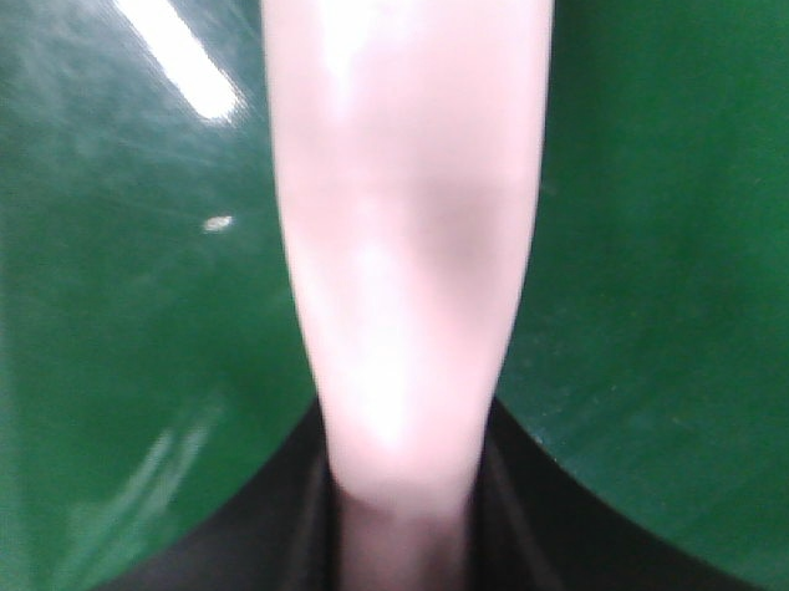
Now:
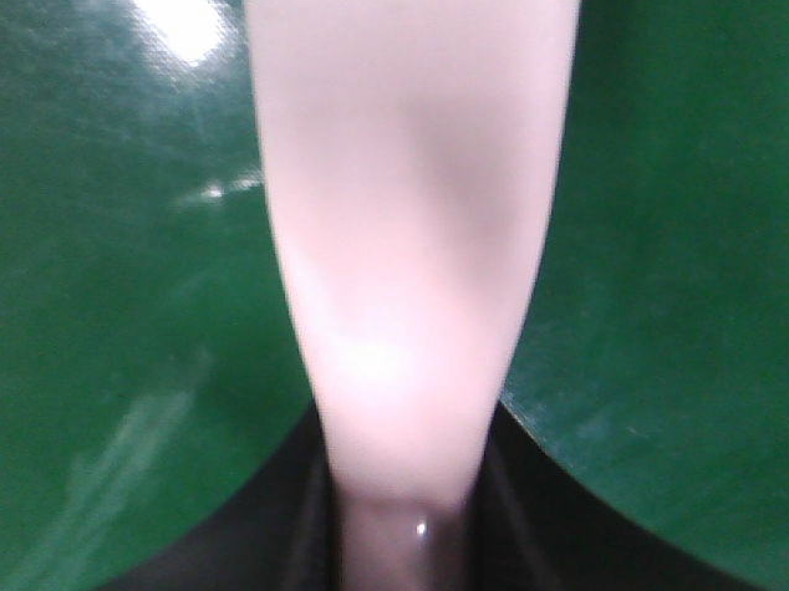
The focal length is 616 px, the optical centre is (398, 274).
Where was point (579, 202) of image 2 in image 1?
[616, 218]
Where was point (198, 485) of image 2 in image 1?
hidden
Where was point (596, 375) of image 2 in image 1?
[633, 374]
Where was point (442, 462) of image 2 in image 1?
moved
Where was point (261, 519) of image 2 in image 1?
on the gripper
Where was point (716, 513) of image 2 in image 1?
[745, 506]
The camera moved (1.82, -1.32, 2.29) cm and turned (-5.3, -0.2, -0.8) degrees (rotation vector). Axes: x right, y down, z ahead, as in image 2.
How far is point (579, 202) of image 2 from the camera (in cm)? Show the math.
Match in image 1: (616, 218)
Lens distortion: small
With the camera's turn undone = (616, 218) rotated by (5.3, 0.2, 0.8) degrees = (622, 163)
Disparity in x = 622 − 579 = 43 px
Pixels from centre = 622 − 398 = 224 px
Depth = (focal length × move right − pixels from centre × move ahead) / disparity = (616 × 1.82 − 224 × 2.29) / 43 = (1121.12 − 512.96) / 43 = 608.16 / 43 = 14.1 cm
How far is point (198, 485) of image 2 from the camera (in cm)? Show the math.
Match in image 1: hidden, so can't triangulate
Estimated depth ≈ 17.7 cm
